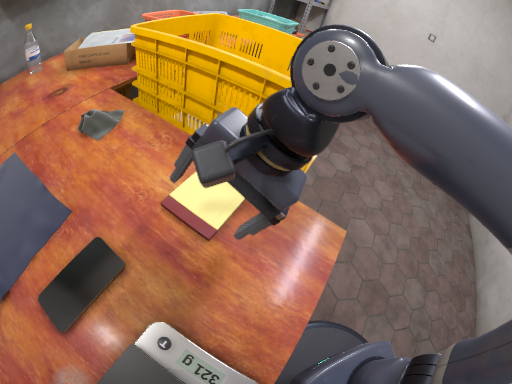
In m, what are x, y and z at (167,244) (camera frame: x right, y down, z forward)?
(-0.135, 0.080, 0.334)

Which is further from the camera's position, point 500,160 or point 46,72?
point 46,72

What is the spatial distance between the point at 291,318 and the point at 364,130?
95.28 inches

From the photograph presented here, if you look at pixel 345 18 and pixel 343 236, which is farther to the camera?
pixel 345 18

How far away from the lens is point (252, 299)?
31.3 cm

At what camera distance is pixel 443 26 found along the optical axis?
1553mm

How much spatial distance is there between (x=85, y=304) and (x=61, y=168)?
0.289m

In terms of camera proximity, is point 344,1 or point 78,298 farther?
point 344,1

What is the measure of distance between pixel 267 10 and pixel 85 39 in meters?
2.025

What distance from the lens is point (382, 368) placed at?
0.342m

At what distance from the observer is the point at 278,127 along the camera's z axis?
0.167 metres

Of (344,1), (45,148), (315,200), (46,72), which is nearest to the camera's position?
(45,148)

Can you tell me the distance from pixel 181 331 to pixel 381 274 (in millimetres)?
1319

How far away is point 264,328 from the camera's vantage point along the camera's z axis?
28.9 centimetres

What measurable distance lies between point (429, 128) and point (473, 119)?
3.1 centimetres

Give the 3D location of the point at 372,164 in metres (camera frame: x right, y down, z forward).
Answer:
(1.039, -0.245, 1.900)

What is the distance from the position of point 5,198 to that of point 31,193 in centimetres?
7.7

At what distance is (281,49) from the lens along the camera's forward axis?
724 mm

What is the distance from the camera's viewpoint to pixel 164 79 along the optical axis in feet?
1.823

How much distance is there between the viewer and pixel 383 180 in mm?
1797

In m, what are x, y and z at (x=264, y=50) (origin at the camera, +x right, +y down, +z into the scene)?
(0.031, -0.523, 0.756)

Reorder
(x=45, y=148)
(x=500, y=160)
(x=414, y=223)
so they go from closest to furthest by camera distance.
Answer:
(x=500, y=160)
(x=45, y=148)
(x=414, y=223)

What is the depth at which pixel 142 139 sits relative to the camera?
45.8 centimetres
